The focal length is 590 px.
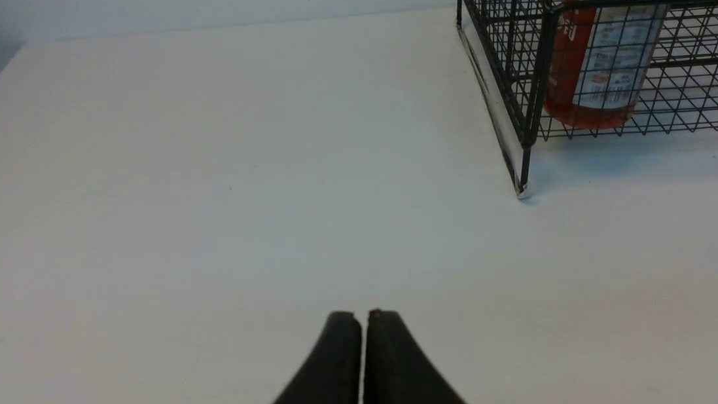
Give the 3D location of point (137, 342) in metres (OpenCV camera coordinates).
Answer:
(-0.115, 0.073, 0.306)

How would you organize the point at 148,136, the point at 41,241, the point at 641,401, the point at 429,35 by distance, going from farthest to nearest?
the point at 429,35 > the point at 148,136 > the point at 41,241 > the point at 641,401

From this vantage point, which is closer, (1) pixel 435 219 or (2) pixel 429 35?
(1) pixel 435 219

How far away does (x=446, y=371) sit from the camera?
0.282 m

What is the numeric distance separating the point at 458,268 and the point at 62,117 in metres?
0.346

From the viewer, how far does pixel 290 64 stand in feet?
1.708

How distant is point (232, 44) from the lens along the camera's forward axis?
1.827ft

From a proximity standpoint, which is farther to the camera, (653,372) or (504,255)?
(504,255)

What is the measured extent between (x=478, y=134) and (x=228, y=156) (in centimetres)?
18.0

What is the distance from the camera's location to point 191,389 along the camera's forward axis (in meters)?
0.283

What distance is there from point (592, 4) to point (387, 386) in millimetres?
256

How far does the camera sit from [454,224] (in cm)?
35.7

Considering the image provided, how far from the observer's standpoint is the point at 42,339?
310 mm

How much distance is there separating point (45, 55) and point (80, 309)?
0.346 metres

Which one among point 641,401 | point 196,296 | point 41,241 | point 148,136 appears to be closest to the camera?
point 641,401

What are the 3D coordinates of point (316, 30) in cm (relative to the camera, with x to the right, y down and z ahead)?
(-4.1, -16.5, 56.9)

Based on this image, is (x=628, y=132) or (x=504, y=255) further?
(x=628, y=132)

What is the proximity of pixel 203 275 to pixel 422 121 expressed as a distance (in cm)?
20.0

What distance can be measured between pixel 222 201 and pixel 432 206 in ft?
0.449

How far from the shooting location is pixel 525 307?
30.8 centimetres

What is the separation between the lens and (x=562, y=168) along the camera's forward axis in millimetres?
391

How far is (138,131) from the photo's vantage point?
0.455 m

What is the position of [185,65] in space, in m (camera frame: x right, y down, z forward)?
(-0.156, -0.123, 0.531)
